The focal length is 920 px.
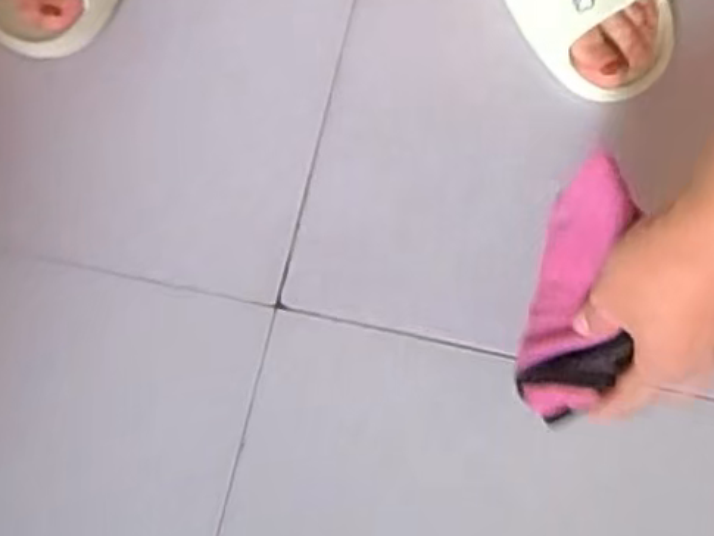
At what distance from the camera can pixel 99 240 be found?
674mm

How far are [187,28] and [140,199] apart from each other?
0.140 m

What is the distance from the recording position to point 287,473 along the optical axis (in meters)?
0.609

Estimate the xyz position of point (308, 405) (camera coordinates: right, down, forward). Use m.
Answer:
(-0.033, 0.093, 0.624)

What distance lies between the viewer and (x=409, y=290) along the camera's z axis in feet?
2.125

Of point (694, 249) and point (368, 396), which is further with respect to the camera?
point (368, 396)

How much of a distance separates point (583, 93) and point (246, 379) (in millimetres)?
321

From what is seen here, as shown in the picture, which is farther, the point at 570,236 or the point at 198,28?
the point at 198,28

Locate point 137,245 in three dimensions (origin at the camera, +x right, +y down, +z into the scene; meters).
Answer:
(-0.159, -0.017, 0.674)

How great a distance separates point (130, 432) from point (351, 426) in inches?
6.03

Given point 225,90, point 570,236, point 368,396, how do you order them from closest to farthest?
point 570,236
point 368,396
point 225,90

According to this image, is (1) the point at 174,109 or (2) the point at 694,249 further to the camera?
(1) the point at 174,109

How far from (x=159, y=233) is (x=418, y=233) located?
0.189m

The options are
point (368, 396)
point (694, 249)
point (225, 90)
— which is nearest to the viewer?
point (694, 249)

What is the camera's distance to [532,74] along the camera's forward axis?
0.689 meters

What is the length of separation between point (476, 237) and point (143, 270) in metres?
0.241

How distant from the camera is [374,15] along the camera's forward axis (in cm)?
71.2

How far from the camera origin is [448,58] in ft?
2.287

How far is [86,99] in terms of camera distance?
2.309ft

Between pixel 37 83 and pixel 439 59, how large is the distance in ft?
0.997

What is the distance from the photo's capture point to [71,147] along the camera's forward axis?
693mm

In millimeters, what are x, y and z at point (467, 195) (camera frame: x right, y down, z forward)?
(80, -53, 665)

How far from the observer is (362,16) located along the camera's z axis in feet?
2.332
